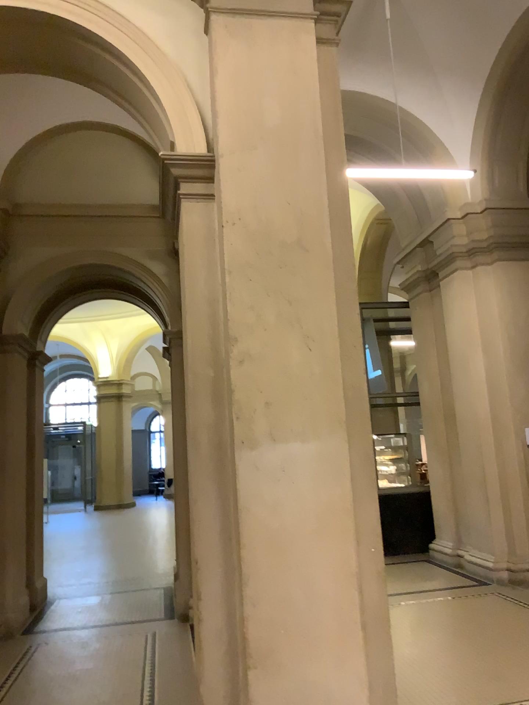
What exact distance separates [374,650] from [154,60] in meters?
3.11

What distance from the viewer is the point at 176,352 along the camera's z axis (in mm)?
2945

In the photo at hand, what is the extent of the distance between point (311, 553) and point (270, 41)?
253 cm

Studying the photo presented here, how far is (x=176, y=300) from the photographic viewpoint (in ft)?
9.73

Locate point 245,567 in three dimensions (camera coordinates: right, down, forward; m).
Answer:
(-0.08, 0.97, 2.57)

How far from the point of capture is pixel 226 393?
2.67m

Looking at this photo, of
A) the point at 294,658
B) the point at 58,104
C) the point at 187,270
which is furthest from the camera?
the point at 58,104

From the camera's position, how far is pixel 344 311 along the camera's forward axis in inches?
114

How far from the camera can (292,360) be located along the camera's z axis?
2.74 meters

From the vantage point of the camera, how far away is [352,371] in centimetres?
293

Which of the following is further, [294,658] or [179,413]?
[179,413]

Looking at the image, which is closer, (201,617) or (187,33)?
(201,617)

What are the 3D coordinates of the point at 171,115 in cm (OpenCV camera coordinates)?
(-48, -118, 303)

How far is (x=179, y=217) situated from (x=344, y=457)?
1.46m

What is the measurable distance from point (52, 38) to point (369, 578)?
3.26 metres

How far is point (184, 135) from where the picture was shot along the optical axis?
303cm

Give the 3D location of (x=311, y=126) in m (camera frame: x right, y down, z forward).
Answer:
(0.24, -1.11, 3.00)

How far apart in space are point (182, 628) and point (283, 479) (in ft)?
4.49

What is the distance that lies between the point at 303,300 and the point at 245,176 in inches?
26.7

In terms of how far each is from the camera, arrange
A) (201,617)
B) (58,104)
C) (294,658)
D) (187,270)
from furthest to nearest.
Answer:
(58,104) → (187,270) → (201,617) → (294,658)

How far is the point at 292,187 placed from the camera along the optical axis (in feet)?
9.55

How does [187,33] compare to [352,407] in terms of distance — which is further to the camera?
[187,33]

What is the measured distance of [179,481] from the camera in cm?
287
